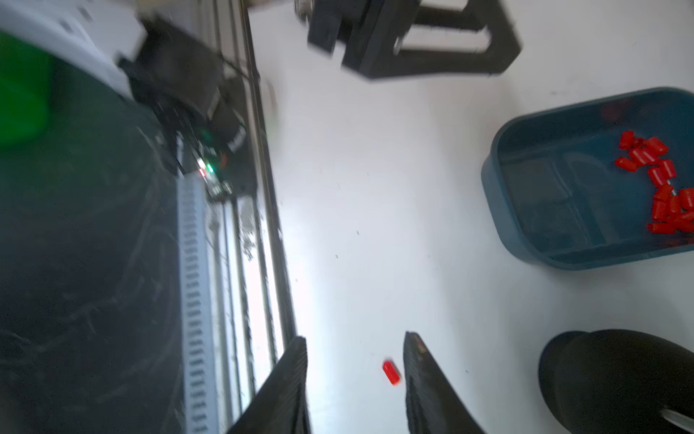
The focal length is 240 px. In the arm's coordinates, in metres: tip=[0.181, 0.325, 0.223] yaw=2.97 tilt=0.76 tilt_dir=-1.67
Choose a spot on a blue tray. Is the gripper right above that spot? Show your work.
Blue tray: at (569, 207)
Going straight down, the gripper lands at: (366, 310)
Error right in the image ≈ 0.261 m
Error up in the image ≈ 0.118 m
Image right, in the arm's axes = (cos(yaw), sin(yaw)) = (cos(2.97), sin(2.97)) = (-0.985, 0.171)
Image up, in the arm's axes = (-sin(yaw), cos(yaw)) = (-0.171, -0.985)
Move = error right × image right + error up × image up = 0.261 × (-0.985, 0.171) + 0.118 × (-0.171, -0.985) = (-0.277, -0.072) m
New position = tip + move = (0.181, 0.325) + (-0.277, -0.072) = (-0.096, 0.253) m
Length of the move = √((-0.277)² + (-0.072)²) = 0.286 m
Lined up (within 0.02 m)? 0.286 ≥ 0.02, so no
